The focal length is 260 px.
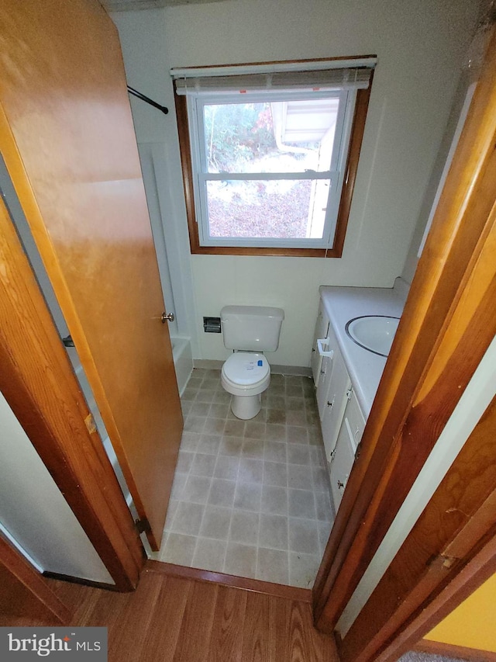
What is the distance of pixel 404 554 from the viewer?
566mm

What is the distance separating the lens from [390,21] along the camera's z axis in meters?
1.30

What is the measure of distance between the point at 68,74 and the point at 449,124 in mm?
1829

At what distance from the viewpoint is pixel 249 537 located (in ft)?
4.20

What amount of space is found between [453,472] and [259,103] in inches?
79.7

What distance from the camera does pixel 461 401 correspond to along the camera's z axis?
0.43 m

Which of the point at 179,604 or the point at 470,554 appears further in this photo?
the point at 179,604

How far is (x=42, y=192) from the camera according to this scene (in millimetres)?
524

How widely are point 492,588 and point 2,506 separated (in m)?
1.46

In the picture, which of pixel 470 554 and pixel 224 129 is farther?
pixel 224 129

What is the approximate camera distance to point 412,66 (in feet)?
4.48

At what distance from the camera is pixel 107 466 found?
837mm

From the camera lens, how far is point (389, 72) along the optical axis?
1.39 metres

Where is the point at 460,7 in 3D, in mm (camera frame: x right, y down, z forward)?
(1043, -1584, 1253)

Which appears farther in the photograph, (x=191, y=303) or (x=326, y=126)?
(x=191, y=303)

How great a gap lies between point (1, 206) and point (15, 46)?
0.98ft

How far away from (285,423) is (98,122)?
1.88 metres

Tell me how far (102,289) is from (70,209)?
0.22 metres

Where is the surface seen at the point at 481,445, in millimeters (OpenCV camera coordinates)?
(365, 179, 399)

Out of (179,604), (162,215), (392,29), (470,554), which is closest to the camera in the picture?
(470,554)

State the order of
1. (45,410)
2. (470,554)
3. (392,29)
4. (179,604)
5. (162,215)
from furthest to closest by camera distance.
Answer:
(162,215), (392,29), (179,604), (45,410), (470,554)

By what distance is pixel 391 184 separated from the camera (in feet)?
5.33

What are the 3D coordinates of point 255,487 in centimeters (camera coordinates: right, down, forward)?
(4, 92, 150)
